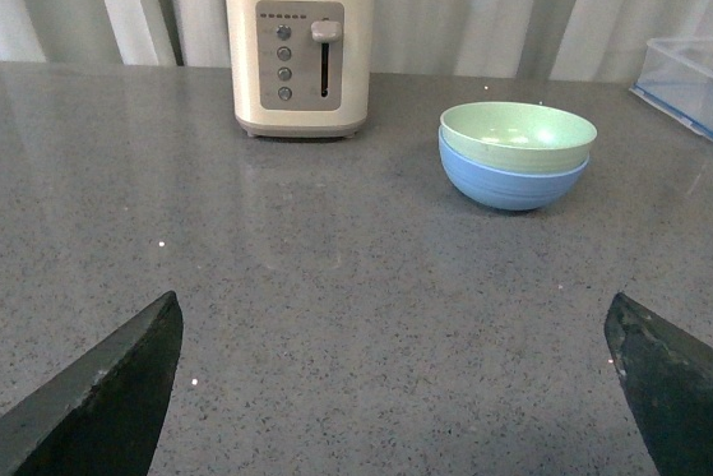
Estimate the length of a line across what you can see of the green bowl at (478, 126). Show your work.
Real size ≈ 12.2 cm
Edges: (442, 129), (591, 145)
Apparent size = √((591 - 442)² + (145 - 129)²) = 150 px
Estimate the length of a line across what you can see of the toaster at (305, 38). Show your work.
Real size ≈ 14.2 cm
Edges: (230, 38), (370, 38)
Apparent size = 370 - 230 = 140 px
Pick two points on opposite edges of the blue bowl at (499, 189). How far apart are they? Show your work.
Real size ≈ 10.9 cm
Edges: (443, 164), (569, 188)
Apparent size = √((569 - 443)² + (188 - 164)²) = 128 px
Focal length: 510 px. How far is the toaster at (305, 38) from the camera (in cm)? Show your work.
Distance = focal length × real size / apparent size = 510 × 14.2 / 140 = 51.7 cm
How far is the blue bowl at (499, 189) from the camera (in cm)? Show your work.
Distance = focal length × real size / apparent size = 510 × 10.9 / 128 = 43.4 cm
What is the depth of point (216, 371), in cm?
30.7
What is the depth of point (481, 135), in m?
0.51
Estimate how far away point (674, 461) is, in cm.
8.3
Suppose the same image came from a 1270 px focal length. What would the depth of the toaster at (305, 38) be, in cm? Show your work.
Distance = focal length × real size / apparent size = 1270 × 14.2 / 140 = 128.8 cm
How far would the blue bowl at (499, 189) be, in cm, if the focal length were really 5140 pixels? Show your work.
Distance = focal length × real size / apparent size = 5140 × 10.9 / 128 = 437.7 cm
